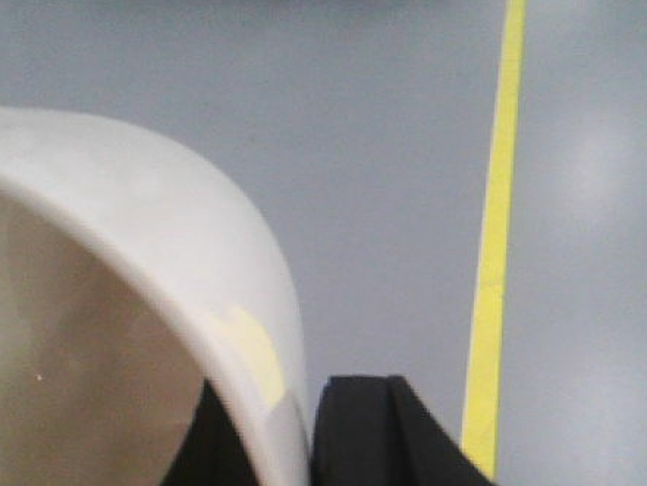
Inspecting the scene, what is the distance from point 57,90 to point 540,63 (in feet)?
4.385

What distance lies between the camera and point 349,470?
3.76 inches

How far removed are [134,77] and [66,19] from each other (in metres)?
0.445

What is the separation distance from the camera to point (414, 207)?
1.621 meters

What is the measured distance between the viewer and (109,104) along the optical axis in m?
1.927

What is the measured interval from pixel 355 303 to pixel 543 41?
114.7 cm

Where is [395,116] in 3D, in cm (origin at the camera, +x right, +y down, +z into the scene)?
(18.6, -32.6, 187.4)

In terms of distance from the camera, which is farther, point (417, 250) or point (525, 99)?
point (525, 99)

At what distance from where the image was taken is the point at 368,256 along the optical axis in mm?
1514

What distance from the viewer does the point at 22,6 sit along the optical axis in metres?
2.345

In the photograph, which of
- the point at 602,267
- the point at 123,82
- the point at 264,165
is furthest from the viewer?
the point at 123,82

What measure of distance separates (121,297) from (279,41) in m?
2.089

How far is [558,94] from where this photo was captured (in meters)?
1.935

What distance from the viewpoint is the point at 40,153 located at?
9.6 cm

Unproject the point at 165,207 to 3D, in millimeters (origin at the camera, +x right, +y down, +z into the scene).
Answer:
(-23, -5, 103)

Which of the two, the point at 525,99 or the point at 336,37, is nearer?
the point at 525,99

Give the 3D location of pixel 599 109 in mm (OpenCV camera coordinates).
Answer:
(703, -342, 1882)

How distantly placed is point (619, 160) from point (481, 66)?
1.640ft

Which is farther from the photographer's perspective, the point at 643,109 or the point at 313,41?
the point at 313,41

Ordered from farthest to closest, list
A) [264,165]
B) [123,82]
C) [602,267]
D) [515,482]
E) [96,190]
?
[123,82] → [264,165] → [602,267] → [515,482] → [96,190]

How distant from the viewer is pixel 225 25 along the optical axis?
2239 millimetres

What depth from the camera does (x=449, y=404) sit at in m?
1.260

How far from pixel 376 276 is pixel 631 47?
1.170 m
